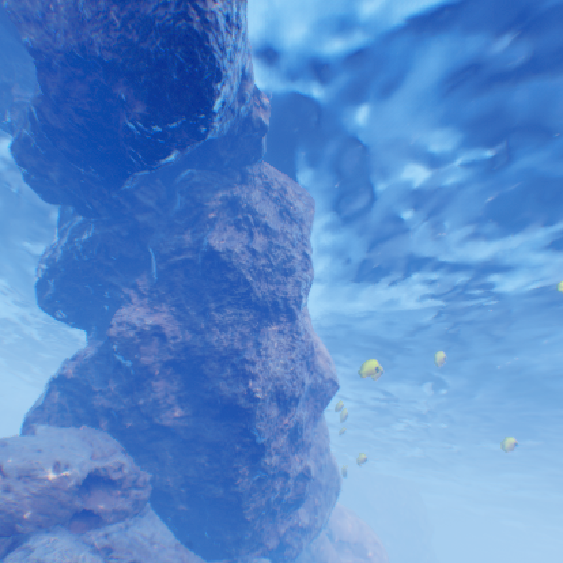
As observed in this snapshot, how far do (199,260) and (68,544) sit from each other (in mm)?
6063

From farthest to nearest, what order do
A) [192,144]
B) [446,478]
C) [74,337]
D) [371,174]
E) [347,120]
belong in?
[446,478]
[74,337]
[371,174]
[347,120]
[192,144]

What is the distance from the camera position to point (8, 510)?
738cm

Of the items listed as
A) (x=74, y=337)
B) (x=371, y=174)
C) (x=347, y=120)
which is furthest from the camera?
(x=74, y=337)

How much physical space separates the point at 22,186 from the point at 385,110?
12.3m

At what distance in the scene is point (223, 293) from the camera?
10167mm

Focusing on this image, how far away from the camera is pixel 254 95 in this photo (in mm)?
9762

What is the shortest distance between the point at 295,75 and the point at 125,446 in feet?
30.9

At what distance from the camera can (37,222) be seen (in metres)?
16.6

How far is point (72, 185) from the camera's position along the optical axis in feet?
31.5

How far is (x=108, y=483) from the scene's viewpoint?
899 centimetres

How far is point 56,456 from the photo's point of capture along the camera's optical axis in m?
8.35

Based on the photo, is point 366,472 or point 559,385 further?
point 366,472

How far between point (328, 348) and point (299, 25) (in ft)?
49.6

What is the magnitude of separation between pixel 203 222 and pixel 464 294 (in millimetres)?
9450

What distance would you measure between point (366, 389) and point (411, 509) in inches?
993

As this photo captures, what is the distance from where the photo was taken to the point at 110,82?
691 centimetres

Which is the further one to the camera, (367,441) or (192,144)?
(367,441)

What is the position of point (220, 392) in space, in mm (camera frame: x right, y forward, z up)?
(-1393, 9712, -2530)

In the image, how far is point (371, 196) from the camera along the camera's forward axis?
1195 cm

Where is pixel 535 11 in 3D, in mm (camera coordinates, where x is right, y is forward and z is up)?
(4193, 7652, 4466)

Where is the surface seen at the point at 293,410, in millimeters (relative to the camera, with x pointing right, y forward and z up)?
(259, 10497, -3152)

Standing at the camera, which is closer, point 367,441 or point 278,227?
point 278,227
